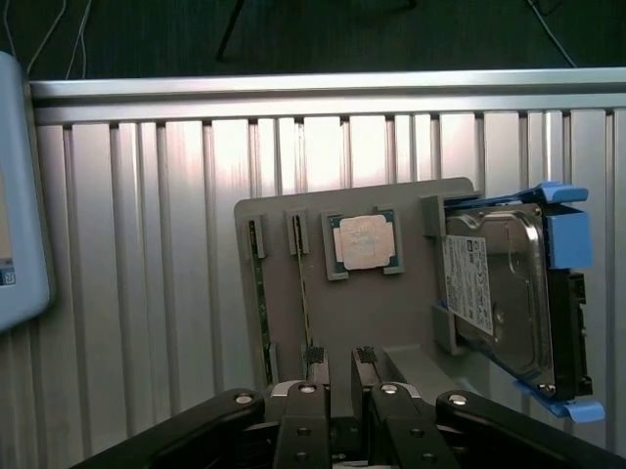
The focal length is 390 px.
I'd like to know the distance between the spot at pixel <540, 81> and the spot at pixel <49, 142>. Answer in centimeters. Roughly is fine. Write numbers in words.
Answer:
forty-three centimetres
I'd like to know the distance between the spot at pixel <183, 254> and the spot at pixel <579, 195>. Answer in centimeters. Roughly is fine. Write numbers in words.
Answer:
twenty-nine centimetres
I'd like to know the distance between the spot at pixel <222, 412> and the spot at pixel <363, 149>. Answer in centimeters. Roughly is fine. Write numbers in words.
Answer:
twenty-eight centimetres
From where this photo was taken, how far away is the spot at pixel <222, 412>, in centimeters? Roughly is fine. Write numbers in words.
Answer:
nine centimetres
closest to cam between the spot at pixel <579, 195> and the spot at pixel <540, 81>?
Answer:
the spot at pixel <579, 195>
Distance of the spot at pixel <49, 142> from the lens, in centimeters? Roughly is fine. Write numbers in words.
Answer:
thirty-three centimetres
Checking: how far is the spot at pixel <183, 254> from my camera right now, in centimeters? Roughly is fine. Write numbers in words.
Answer:
thirty-four centimetres
What depth would a depth sensor at the camera report for the spot at pixel <363, 149>, in centimeters? Roughly is fine. Write numbers in words.
Answer:
thirty-four centimetres
